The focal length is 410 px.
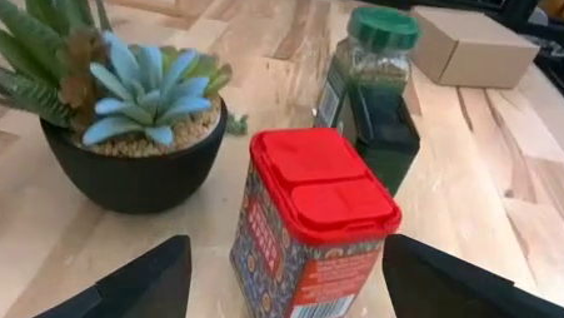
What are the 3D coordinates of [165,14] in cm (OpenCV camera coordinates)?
(-14.5, -17.8, 50.1)

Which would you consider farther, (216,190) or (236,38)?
(236,38)

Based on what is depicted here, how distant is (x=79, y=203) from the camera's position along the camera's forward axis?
22.9 centimetres

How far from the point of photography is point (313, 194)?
15.4 cm

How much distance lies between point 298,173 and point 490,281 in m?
0.09

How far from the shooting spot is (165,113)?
0.18 metres

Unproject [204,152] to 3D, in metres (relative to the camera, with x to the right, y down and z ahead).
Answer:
(-0.041, -0.003, 0.209)

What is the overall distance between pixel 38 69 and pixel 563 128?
46.9 cm

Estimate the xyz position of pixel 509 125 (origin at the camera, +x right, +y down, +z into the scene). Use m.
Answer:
(0.219, -0.031, 0.417)

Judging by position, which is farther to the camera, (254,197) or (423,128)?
(423,128)

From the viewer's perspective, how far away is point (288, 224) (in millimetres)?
147

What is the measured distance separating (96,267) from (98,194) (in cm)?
3.8

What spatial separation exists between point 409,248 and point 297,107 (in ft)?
0.92

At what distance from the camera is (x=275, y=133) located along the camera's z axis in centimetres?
18.2

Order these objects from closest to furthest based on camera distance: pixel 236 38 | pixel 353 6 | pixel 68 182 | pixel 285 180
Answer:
1. pixel 285 180
2. pixel 68 182
3. pixel 236 38
4. pixel 353 6

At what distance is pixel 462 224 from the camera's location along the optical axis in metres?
0.28

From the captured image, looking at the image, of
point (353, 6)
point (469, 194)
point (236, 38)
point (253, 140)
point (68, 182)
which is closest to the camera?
point (253, 140)

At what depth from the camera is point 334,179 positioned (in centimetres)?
16.4

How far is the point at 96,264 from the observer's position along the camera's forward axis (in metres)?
0.20

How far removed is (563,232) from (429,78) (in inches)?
8.92

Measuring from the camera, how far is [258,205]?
180 millimetres

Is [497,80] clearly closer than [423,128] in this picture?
No
